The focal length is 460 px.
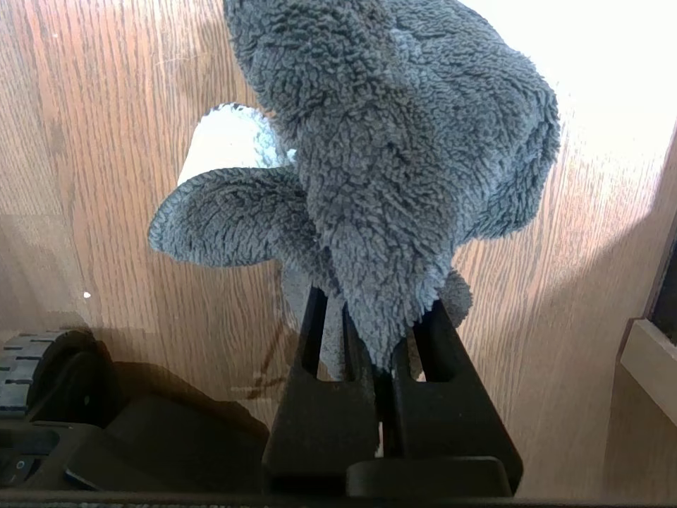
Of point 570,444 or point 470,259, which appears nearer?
point 470,259

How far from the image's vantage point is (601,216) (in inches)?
18.24

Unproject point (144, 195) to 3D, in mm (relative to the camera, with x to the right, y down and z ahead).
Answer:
(-198, -60, 450)

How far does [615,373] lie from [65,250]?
648mm

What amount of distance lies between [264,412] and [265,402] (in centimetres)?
1.6

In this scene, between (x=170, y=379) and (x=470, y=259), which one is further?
(x=170, y=379)

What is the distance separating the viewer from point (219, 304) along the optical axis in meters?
0.501

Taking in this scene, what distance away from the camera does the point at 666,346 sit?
0.467 metres

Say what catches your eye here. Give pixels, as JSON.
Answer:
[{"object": "cloth", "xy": [384, 156]}]

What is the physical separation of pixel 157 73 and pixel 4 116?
0.159 m

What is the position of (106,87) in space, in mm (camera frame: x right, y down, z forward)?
(-216, -154, 409)

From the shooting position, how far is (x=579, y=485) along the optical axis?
62.7 cm

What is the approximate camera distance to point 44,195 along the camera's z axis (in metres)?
0.450

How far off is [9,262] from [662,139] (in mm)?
681

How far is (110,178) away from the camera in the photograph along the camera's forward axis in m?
0.443

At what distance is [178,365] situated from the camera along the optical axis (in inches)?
21.00

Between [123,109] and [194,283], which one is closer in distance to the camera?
[123,109]

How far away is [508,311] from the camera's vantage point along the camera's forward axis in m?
0.507
